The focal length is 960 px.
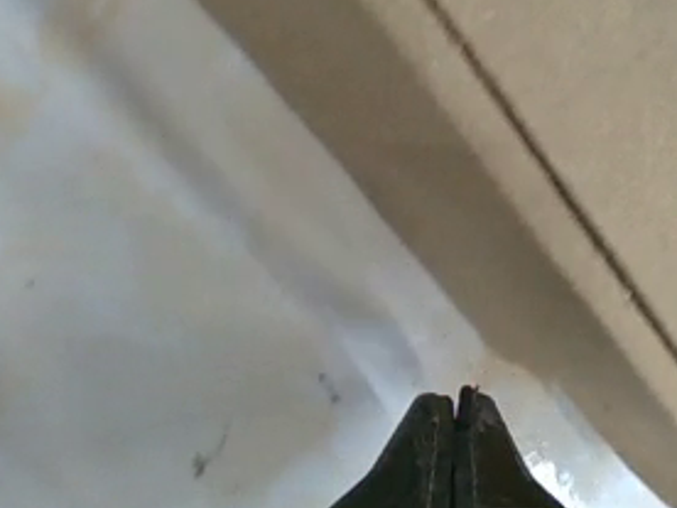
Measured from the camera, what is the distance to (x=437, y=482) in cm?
10.4

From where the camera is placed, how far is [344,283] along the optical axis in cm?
15.7

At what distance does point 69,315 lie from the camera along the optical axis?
5.49 inches

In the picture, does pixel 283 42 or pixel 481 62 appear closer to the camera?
pixel 481 62

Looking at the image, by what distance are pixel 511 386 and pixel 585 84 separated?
0.08 meters

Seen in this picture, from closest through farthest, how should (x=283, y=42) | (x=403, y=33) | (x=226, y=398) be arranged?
(x=403, y=33) → (x=283, y=42) → (x=226, y=398)

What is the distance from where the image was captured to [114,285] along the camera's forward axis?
142 mm

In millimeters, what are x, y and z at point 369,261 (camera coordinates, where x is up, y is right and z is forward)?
(-1, 5, 158)

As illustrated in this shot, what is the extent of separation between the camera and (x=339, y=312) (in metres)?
0.16

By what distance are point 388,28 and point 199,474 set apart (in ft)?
0.27

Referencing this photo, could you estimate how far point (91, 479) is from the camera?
0.14 metres

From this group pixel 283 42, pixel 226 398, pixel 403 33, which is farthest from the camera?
pixel 226 398

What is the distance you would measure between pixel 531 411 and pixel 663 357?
6.0 centimetres

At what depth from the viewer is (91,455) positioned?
0.14m

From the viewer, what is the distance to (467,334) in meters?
0.17

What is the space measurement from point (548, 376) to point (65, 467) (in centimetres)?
7.6

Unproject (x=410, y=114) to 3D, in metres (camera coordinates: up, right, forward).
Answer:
(0.016, 0.009, 0.112)

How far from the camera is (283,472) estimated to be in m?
0.16

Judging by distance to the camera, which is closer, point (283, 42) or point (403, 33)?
point (403, 33)

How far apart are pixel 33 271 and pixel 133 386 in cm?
2.2

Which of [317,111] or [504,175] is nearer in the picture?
[504,175]

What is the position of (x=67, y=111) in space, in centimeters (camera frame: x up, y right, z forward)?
(1.9, -3.6, 13.6)
